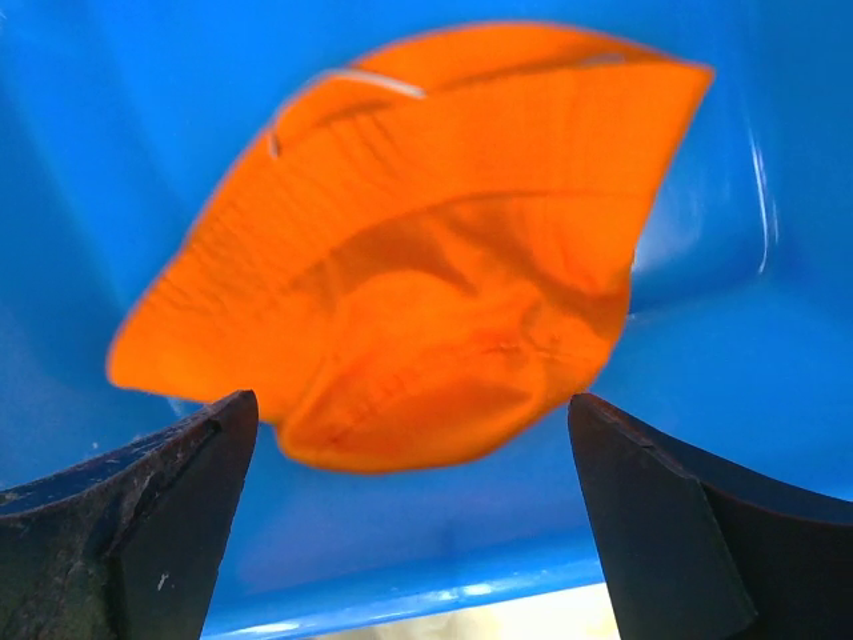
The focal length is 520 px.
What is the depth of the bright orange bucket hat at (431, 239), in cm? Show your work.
Real size ~ 19.9 cm
Edge pixels: (232, 168), (627, 309)
Apparent size = sqrt((627 - 232)**2 + (309 - 168)**2) = 419 px
Depth = focal length * real size / apparent size = 520 * 19.9 / 419 = 24.7 cm
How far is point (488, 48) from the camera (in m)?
0.226
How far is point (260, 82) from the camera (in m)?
0.241
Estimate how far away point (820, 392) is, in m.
0.189
